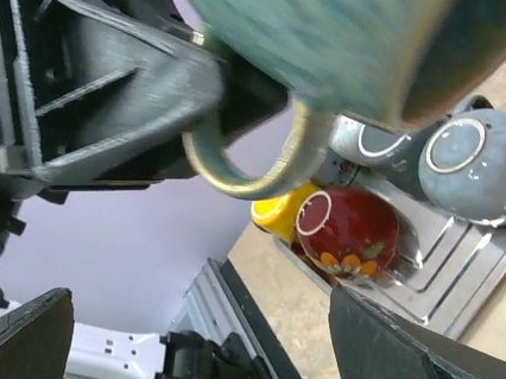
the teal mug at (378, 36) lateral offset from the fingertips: Right 34 millimeters
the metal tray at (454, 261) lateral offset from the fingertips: Right 248 millimeters
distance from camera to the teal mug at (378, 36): 86 millimeters
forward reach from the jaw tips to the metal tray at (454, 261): 195 millimeters
